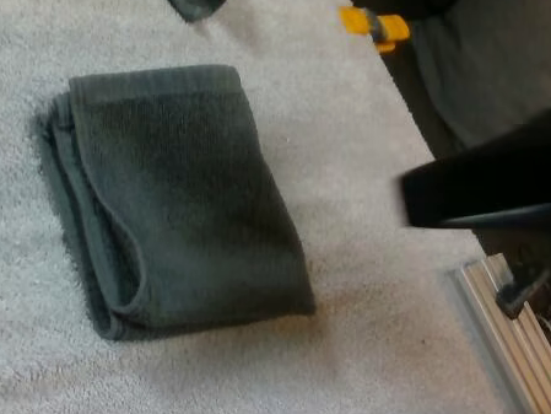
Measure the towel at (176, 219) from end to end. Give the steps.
Actual span ≈ 14.6 cm
Endpoints: (128, 73), (211, 326)
Apparent span = √((211 - 128)² + (326 - 73)²) = 266 px
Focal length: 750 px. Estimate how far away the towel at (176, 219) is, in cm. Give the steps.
Depth = focal length × actual span / apparent span = 750 × 14.6 / 266 = 41.2 cm
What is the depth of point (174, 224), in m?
0.401
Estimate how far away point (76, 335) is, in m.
0.343
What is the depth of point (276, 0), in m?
0.540
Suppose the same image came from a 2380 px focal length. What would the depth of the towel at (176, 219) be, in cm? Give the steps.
Depth = focal length × actual span / apparent span = 2380 × 14.6 / 266 = 130.6 cm
